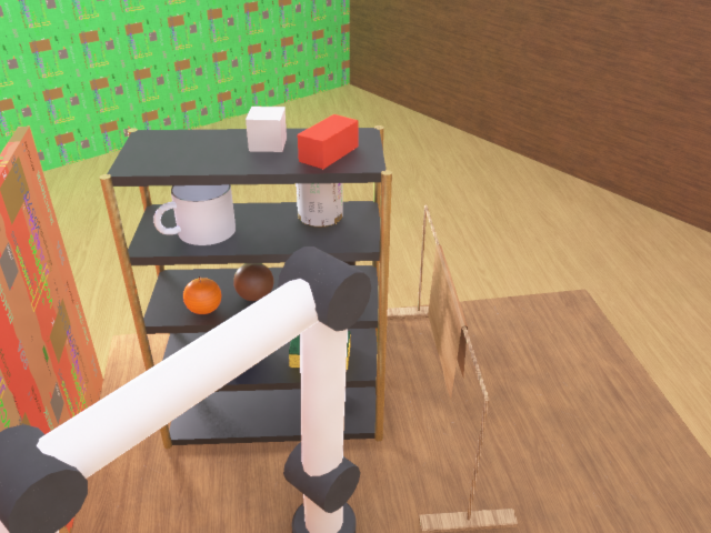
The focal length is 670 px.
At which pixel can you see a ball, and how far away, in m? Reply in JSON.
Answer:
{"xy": [253, 281], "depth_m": 1.104}

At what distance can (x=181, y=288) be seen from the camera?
3.865ft

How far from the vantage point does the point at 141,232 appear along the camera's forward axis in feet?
3.522

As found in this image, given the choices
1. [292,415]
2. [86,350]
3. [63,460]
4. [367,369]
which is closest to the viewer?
[63,460]

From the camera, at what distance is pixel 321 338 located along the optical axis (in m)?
0.838

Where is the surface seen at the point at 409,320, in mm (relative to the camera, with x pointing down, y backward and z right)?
(125, -1555, 125)

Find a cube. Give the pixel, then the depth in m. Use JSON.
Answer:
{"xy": [266, 129], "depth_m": 0.987}

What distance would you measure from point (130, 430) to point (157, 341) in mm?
823

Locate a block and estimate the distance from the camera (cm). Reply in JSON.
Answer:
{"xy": [328, 141], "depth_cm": 94.6}

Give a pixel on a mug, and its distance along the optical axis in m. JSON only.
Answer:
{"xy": [200, 215], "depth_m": 1.014}

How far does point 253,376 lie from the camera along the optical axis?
1188 mm

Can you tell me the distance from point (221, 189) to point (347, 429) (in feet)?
1.665

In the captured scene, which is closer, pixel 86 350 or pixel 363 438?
pixel 363 438

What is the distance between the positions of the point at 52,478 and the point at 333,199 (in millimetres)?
577

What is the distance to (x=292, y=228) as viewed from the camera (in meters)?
1.085

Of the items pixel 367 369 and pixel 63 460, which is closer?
pixel 63 460

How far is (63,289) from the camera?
1350 mm

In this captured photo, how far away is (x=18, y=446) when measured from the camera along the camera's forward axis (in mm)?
668

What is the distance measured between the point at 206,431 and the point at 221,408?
0.062 m

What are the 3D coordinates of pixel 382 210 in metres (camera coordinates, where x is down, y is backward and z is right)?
(-0.082, -0.979, 0.040)

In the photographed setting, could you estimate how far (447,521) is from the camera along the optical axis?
110.5 cm
